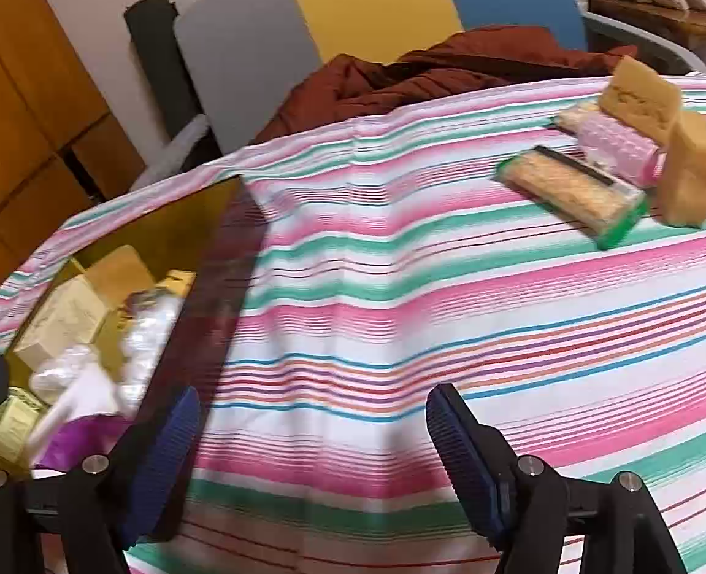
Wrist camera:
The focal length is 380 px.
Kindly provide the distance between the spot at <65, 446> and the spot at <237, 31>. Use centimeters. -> About 102.6 centimeters
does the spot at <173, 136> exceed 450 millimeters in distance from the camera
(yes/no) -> Yes
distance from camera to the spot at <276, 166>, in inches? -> About 16.0 inches
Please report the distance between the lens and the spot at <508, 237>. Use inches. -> About 8.5 inches
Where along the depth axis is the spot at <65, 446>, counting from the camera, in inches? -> About 5.7 inches
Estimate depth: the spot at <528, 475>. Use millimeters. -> About 70 millimeters
